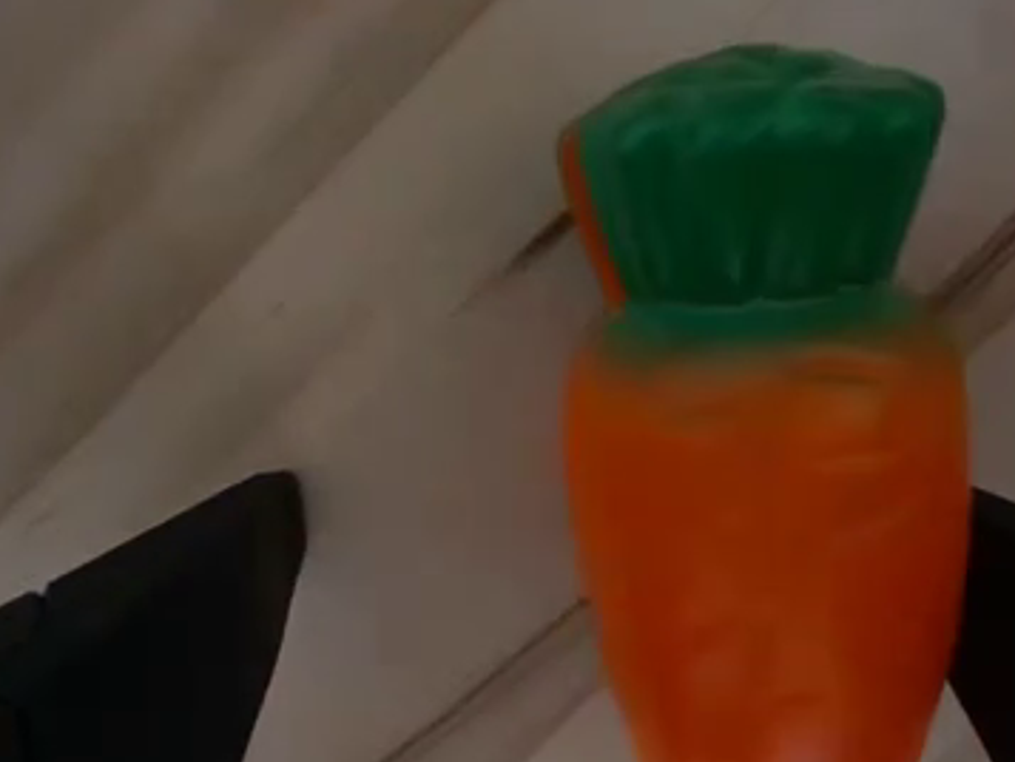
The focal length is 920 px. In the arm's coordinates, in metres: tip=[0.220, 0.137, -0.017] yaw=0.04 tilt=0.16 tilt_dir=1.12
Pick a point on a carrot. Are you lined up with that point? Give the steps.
Carrot: pixel (769, 399)
Spot straight below the gripper: (603, 527)
Offset right in the picture: about 0.008 m
Offset up in the picture: about 0.024 m
Picture right, in the arm's axes = (cos(yaw), sin(yaw)) = (cos(0.04), sin(0.04)) = (0.999, 0.040)
Picture up, in the arm's axes = (-sin(yaw), cos(yaw)) = (-0.040, 0.999)
Move = offset right * picture right + offset up * picture up = 0.008 * (0.999, 0.040) + 0.024 * (-0.040, 0.999) = (0.007, 0.024) m
Target = tip + move = (0.220, 0.137) + (0.007, 0.024) = (0.227, 0.161) m
Length of the move = sqrt(0.007^2 + 0.024^2) = 0.025 m
Lined up (within 0.02 m)? 0.025 >= 0.02, so no
